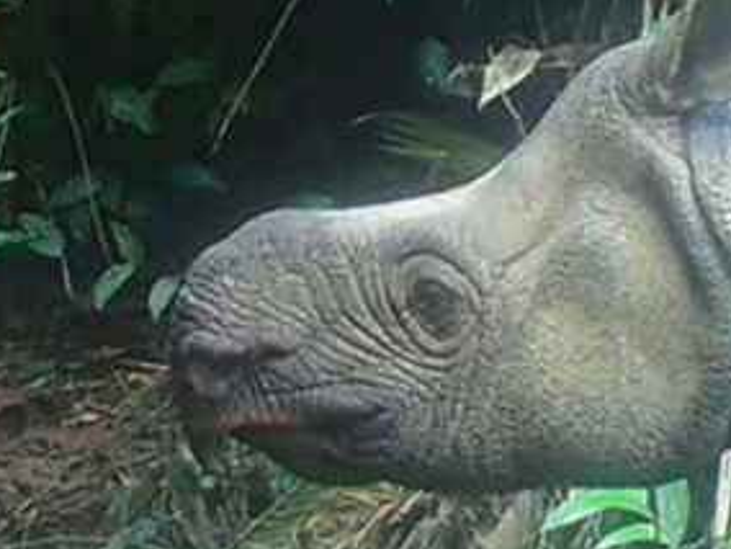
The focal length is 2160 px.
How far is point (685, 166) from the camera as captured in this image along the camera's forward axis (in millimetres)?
1990

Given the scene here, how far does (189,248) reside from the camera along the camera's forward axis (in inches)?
80.4

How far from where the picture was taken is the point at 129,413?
205cm

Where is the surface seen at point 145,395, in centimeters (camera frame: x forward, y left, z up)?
(205, 21, -11)

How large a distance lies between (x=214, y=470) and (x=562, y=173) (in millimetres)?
429

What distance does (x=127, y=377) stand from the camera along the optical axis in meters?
2.05

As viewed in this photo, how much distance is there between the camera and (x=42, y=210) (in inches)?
80.9

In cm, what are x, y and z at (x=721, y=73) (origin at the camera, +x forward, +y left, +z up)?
(198, -33, 18)

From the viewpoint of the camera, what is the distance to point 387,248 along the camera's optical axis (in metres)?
2.02

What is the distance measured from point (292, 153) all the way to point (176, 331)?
7.9 inches

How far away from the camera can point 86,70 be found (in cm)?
206

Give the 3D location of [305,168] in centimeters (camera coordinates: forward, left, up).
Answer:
(203, 6, 10)

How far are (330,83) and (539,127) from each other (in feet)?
0.65

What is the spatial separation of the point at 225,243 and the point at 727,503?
52cm

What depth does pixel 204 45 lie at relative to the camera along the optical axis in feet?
6.68

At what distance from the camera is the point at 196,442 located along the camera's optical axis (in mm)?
2042

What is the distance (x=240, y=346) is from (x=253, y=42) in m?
0.29

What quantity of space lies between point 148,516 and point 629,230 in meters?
0.53
